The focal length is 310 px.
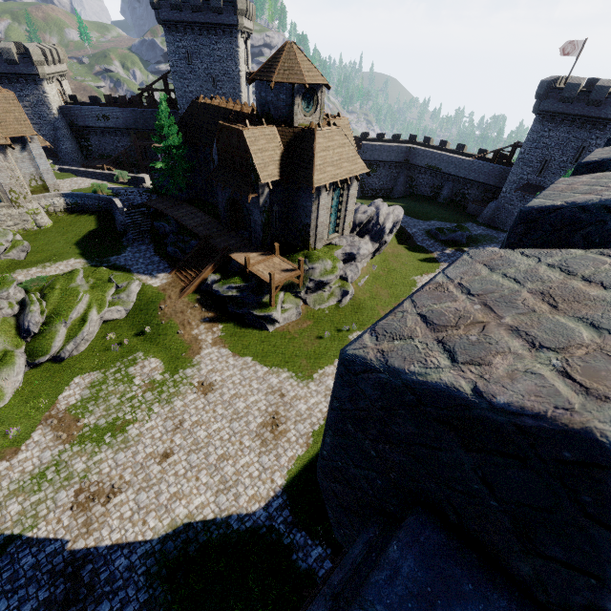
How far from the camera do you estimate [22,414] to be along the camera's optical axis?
59.1ft

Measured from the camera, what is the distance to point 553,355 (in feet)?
3.08

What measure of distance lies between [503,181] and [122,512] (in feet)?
181

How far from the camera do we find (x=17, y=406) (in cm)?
1841

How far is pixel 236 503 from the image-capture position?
15.4 meters

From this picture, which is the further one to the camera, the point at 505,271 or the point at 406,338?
the point at 505,271

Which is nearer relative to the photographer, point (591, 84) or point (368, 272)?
point (368, 272)

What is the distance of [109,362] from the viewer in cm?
2159

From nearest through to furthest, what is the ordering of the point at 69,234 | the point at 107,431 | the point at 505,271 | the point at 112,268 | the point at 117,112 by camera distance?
the point at 505,271, the point at 107,431, the point at 112,268, the point at 69,234, the point at 117,112

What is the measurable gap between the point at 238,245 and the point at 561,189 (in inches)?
1020

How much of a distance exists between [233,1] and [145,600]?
55.9 meters

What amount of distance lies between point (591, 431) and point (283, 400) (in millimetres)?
20196

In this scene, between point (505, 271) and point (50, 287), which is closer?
point (505, 271)

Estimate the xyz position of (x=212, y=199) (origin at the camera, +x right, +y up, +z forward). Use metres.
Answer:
(-10.53, 12.04, 34.56)

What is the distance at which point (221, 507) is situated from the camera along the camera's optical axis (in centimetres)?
1523

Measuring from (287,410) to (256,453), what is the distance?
324 cm

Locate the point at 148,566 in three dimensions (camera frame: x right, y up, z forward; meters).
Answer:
(-6.90, -11.48, 13.43)

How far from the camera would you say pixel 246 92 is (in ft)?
154

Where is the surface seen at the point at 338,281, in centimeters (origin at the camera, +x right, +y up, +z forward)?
(293, 216, 2714)

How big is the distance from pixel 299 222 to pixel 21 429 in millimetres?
22863

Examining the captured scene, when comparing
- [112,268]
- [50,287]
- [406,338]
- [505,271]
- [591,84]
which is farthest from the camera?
[591,84]

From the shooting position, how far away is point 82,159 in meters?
49.5

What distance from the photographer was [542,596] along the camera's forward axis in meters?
1.00
